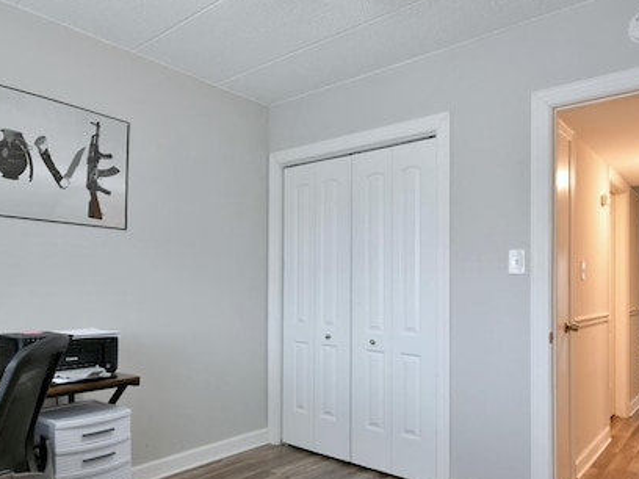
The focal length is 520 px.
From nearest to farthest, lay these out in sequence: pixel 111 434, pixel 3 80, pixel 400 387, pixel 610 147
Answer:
pixel 111 434
pixel 3 80
pixel 400 387
pixel 610 147

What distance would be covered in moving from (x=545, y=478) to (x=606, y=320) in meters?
2.21

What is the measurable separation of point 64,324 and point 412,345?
2023mm

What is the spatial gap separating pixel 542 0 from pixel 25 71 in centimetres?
263

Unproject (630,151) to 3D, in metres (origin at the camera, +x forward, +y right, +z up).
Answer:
(4.15, 2.38, 0.67)

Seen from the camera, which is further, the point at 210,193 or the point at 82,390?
the point at 210,193

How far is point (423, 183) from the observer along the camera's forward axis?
3.23 meters

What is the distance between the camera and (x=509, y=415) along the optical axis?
2735 mm

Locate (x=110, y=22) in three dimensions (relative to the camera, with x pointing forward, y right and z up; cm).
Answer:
(283, -113, 116)

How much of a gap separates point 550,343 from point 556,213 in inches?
26.5

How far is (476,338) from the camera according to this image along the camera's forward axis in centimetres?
289

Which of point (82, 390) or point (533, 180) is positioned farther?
point (533, 180)

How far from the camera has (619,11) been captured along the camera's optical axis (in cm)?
257

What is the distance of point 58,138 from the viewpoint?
282cm

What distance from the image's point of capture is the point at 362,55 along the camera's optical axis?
325 cm

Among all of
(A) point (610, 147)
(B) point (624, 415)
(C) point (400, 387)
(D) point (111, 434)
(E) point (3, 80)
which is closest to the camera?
(D) point (111, 434)

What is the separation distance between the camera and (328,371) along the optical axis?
11.9ft

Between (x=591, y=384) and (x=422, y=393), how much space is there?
145 cm

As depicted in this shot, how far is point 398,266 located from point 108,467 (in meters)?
1.99

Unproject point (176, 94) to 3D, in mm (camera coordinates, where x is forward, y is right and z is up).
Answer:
(3425, -941, 940)

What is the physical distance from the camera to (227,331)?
3.64 metres

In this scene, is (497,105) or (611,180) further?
(611,180)

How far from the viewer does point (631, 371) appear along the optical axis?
5.09m
